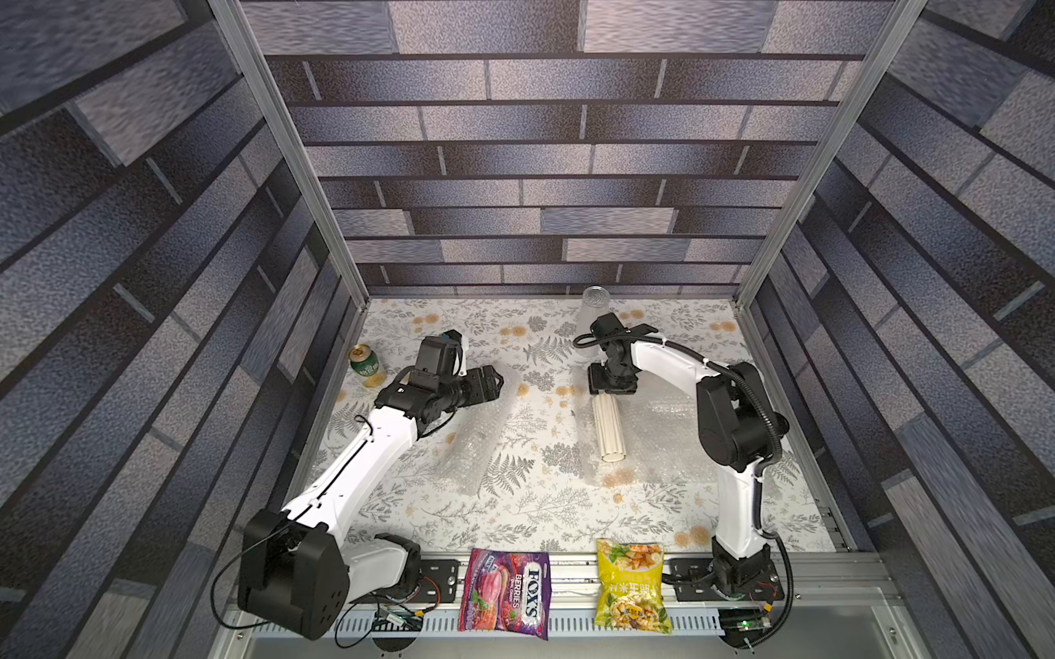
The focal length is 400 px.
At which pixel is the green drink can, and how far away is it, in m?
(364, 361), 0.955 m
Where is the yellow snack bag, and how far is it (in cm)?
(631, 597), 70.0 cm
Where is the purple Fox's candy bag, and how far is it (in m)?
(510, 590), 0.728 m
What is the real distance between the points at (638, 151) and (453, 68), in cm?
44.3
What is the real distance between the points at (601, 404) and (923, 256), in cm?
64.4
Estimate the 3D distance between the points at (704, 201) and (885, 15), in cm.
43.7
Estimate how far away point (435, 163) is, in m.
0.950
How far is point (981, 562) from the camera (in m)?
0.604
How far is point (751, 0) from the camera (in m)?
0.726
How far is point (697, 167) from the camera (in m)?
0.966
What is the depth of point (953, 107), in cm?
63.7
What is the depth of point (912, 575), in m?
0.713
